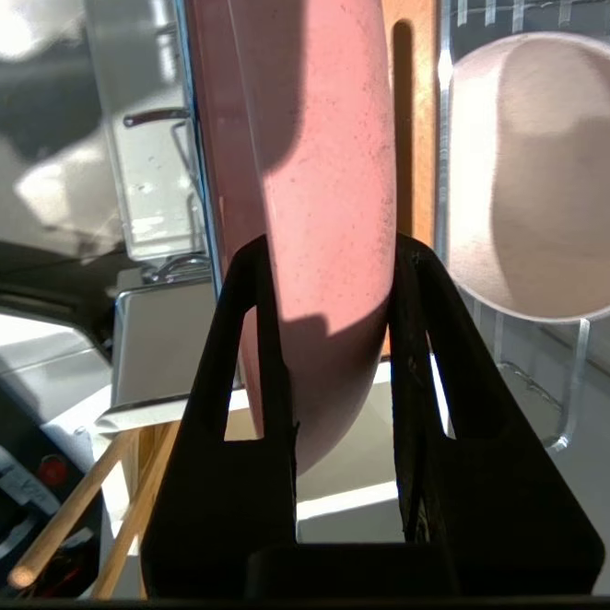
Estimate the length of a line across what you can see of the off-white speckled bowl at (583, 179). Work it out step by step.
Actual size ≈ 10.3 cm
Edge pixels: (581, 318), (586, 37)
Size in pixels = √((586 - 581)² + (318 - 37)²) = 281 px
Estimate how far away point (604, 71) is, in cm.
21.3
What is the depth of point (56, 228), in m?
0.76
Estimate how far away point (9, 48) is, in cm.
67.8
